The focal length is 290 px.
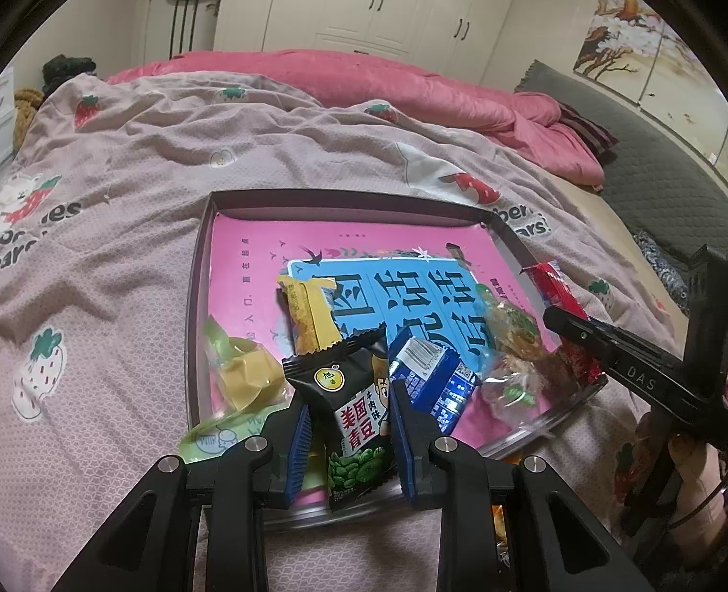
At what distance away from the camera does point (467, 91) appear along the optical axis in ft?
3.303

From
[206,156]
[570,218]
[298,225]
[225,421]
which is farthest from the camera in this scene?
[570,218]

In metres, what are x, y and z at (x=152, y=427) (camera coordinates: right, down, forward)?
(-0.107, 0.065, 0.110)

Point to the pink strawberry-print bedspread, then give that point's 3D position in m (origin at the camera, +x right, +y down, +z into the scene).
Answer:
(121,185), at (-0.229, -0.110, 0.196)

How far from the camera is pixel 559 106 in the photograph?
1114 mm

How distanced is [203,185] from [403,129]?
37.3 cm

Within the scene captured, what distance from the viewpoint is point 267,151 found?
1.004 ft

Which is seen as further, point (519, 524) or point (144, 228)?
point (144, 228)

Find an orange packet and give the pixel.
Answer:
(498,519)

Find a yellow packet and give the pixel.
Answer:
(309, 313)

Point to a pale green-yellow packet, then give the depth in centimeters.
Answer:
(241, 372), 12.3 centimeters

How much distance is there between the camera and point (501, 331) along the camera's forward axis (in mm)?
197

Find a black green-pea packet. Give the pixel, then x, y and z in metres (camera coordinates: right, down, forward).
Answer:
(355, 414), at (-0.003, 0.043, 0.101)

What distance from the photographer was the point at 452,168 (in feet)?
1.177

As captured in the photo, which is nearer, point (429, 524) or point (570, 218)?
point (429, 524)

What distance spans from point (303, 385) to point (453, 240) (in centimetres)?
24.4

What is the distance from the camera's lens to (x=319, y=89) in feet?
1.579

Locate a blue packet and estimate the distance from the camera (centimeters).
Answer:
(432, 381), 15.1 centimeters

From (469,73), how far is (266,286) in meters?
3.075

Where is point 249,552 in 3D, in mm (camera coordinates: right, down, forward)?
(-22, 50, 38)

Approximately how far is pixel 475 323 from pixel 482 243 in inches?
4.68

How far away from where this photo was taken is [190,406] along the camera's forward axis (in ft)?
0.347

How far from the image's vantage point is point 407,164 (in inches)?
13.93
